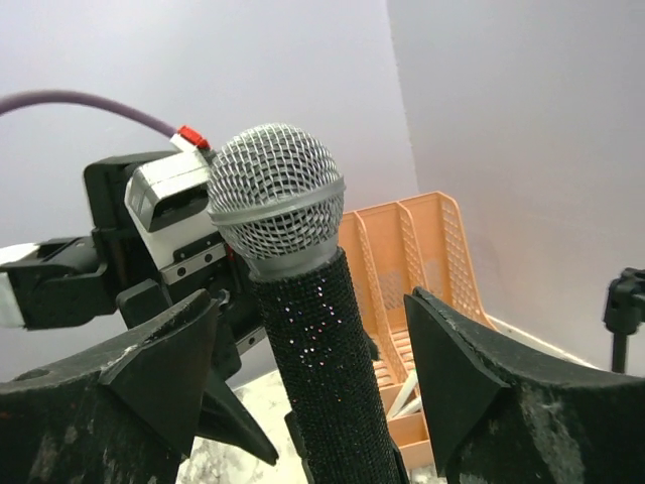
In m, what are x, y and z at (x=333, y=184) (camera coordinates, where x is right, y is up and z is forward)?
(0.003, 0.023, 0.148)

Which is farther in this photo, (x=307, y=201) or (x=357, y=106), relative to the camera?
(x=357, y=106)

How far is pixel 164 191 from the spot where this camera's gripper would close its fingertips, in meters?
0.110

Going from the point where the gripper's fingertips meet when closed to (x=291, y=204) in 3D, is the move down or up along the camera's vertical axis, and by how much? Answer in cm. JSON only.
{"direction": "up", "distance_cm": 3.3}

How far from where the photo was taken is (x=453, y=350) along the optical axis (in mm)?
93

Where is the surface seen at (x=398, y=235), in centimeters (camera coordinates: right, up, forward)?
(13.8, 1.8, 75.1)

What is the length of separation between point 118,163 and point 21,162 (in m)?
0.446

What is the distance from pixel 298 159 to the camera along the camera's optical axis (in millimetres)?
139

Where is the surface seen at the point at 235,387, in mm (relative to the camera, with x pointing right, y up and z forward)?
(-183, -290, 799)

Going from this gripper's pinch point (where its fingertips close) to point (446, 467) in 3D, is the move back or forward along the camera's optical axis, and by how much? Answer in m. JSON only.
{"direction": "back", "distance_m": 0.050}

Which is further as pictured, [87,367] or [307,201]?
[307,201]

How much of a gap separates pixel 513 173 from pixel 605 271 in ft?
0.651

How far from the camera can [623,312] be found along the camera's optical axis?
0.285 metres

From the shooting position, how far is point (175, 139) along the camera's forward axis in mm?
236

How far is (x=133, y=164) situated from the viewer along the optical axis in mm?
276

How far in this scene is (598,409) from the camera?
0.152ft

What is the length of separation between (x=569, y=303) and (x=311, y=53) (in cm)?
62.0

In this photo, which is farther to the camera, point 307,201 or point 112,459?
point 307,201

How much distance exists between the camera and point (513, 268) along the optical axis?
0.716 metres

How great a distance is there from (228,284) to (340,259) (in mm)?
139

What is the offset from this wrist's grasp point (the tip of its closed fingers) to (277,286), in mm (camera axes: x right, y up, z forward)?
(-12, 4, 0)

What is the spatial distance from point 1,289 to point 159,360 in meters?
0.279

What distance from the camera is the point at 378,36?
2.533 feet

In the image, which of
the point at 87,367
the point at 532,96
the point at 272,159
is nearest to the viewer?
the point at 87,367

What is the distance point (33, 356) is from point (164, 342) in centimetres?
73.4

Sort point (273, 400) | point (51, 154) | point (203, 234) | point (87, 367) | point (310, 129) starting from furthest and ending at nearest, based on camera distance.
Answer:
point (310, 129)
point (273, 400)
point (51, 154)
point (203, 234)
point (87, 367)

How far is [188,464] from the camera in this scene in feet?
2.014
